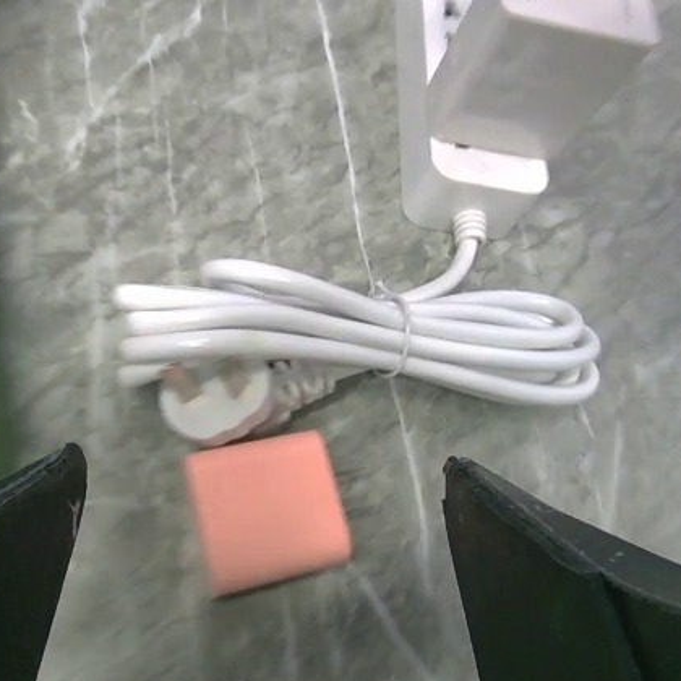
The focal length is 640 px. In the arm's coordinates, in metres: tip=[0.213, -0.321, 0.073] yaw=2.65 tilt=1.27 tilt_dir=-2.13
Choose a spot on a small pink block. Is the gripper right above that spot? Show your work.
Small pink block: at (266, 501)
Spot straight below the gripper: (239, 499)
Offset right in the image ≈ 0.008 m
Offset up in the image ≈ 0.001 m
Image right, in the arm's axes = (cos(yaw), sin(yaw)) = (cos(2.65), sin(2.65)) = (-0.882, 0.472)
Image up, in the arm's axes = (-sin(yaw), cos(yaw)) = (-0.472, -0.882)
Move = offset right × image right + offset up × image up = 0.008 × (-0.882, 0.472) + 0.001 × (-0.472, -0.882) = (-0.008, 0.003) m
New position = tip + move = (0.213, -0.321) + (-0.008, 0.003) = (0.205, -0.318) m
Distance to move = √((-0.008)² + 0.003²) = 0.009 m
Lined up (within 0.02 m)? 0.009 < 0.02, so yes
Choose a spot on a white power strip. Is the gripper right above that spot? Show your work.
White power strip: at (449, 179)
Spot straight below the gripper: (239, 499)
Offset right in the image ≈ 0.072 m
Offset up in the image ≈ 0.124 m
Image right, in the arm's axes = (cos(yaw), sin(yaw)) = (cos(2.65), sin(2.65)) = (-0.882, 0.472)
Image up, in the arm's axes = (-sin(yaw), cos(yaw)) = (-0.472, -0.882)
Move = offset right × image right + offset up × image up = 0.072 × (-0.882, 0.472) + 0.124 × (-0.472, -0.882) = (-0.122, -0.075) m
New position = tip + move = (0.213, -0.321) + (-0.122, -0.075) = (0.091, -0.396) m
Distance to move = √((-0.122)² + (-0.075)²) = 0.143 m
Lined up (within 0.02 m)? 0.143 ≥ 0.02, so no
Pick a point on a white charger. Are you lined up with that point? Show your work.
White charger: at (526, 72)
Spot straight below the gripper: (239, 499)
Offset right in the image ≈ 0.082 m
Offset up in the image ≈ 0.138 m
Image right, in the arm's axes = (cos(yaw), sin(yaw)) = (cos(2.65), sin(2.65)) = (-0.882, 0.472)
Image up, in the arm's axes = (-sin(yaw), cos(yaw)) = (-0.472, -0.882)
Move = offset right × image right + offset up × image up = 0.082 × (-0.882, 0.472) + 0.138 × (-0.472, -0.882) = (-0.137, -0.083) m
New position = tip + move = (0.213, -0.321) + (-0.137, -0.083) = (0.076, -0.404) m
Distance to move = √((-0.137)² + (-0.083)²) = 0.160 m
Lined up (within 0.02 m)? 0.160 ≥ 0.02, so no
